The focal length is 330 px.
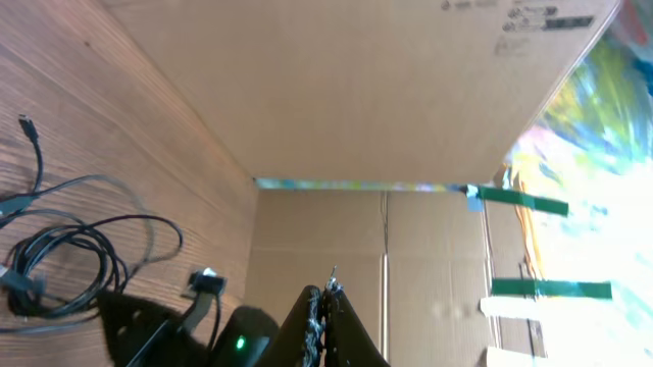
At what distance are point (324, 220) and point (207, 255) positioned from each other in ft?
1.333

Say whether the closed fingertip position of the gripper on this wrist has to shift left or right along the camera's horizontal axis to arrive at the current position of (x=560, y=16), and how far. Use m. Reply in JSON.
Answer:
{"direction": "right", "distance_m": 0.342}

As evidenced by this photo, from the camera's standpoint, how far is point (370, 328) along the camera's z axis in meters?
0.952

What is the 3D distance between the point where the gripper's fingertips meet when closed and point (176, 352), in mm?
341

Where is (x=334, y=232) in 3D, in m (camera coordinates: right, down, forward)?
(0.021, 0.158, 1.075)

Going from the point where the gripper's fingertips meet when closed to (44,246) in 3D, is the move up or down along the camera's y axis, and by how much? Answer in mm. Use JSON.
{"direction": "down", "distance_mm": 45}

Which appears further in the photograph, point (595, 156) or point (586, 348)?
point (595, 156)

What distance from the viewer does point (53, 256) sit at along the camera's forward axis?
16.66 inches

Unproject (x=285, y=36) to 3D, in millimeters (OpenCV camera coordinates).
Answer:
(-70, -246, 549)

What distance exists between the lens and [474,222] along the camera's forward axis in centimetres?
102.5

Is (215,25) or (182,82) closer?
(215,25)

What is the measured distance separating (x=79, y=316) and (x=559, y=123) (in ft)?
4.439

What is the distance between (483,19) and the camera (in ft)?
1.620

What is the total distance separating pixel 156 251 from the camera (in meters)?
0.624

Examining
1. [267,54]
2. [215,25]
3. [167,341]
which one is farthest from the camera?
[267,54]

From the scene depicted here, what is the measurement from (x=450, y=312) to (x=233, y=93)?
818 mm

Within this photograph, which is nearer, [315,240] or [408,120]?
[408,120]

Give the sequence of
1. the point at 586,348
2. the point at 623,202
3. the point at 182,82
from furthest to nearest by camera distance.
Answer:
the point at 623,202 > the point at 586,348 > the point at 182,82

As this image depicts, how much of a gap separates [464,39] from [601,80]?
95.5 centimetres

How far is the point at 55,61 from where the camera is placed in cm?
42.6

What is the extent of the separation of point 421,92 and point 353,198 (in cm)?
52.4

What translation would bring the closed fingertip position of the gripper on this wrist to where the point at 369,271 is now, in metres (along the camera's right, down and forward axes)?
(0.130, 0.234, 0.918)

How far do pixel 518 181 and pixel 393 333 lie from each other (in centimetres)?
61.6

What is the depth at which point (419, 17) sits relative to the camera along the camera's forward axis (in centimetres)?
50.0

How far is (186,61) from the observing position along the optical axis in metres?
0.614

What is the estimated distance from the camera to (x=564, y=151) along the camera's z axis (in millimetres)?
1065

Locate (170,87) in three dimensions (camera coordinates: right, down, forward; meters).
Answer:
(-0.316, -0.195, 0.665)
